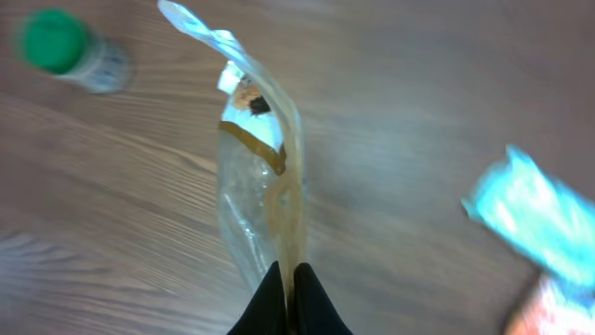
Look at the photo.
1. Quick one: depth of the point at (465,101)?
32.7 centimetres
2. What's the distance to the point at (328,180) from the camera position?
33.9 centimetres
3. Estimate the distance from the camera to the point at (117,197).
37.6 centimetres
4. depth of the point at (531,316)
28.2 centimetres
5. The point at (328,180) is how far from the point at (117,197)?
26.4 centimetres
